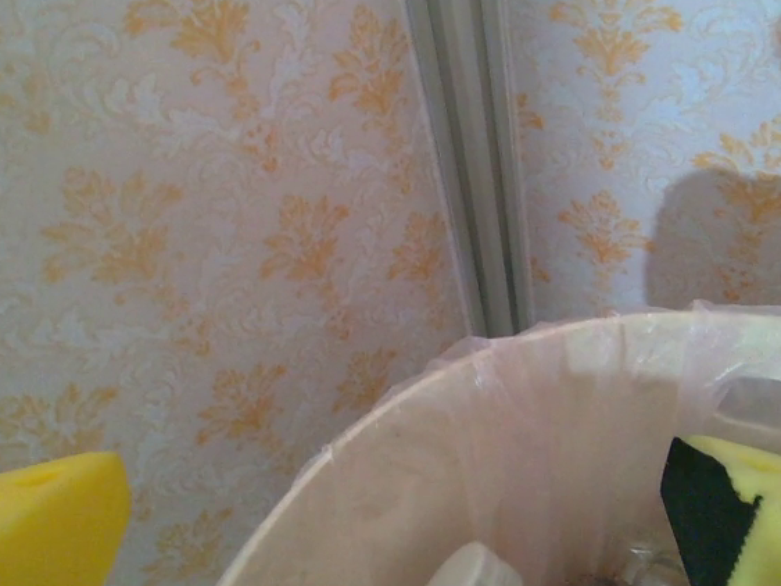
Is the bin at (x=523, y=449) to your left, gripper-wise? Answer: no
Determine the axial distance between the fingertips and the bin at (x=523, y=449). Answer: approximately 2.9 in
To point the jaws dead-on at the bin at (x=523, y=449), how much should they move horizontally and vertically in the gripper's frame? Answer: right 1.8 in, down 2.7 in
